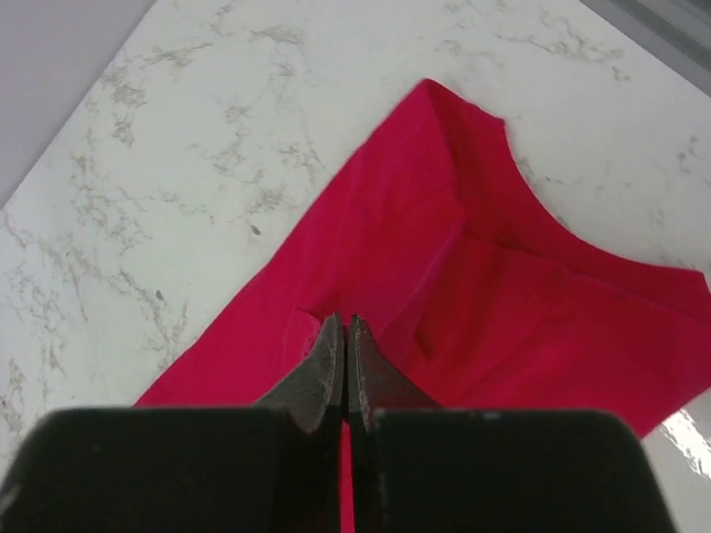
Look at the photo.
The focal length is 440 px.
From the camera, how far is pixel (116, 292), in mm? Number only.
450

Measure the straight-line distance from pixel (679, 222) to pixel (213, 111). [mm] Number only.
384

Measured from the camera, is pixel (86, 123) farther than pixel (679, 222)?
yes

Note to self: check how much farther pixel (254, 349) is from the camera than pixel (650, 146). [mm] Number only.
108

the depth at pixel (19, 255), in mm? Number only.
565

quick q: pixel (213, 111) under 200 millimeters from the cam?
no

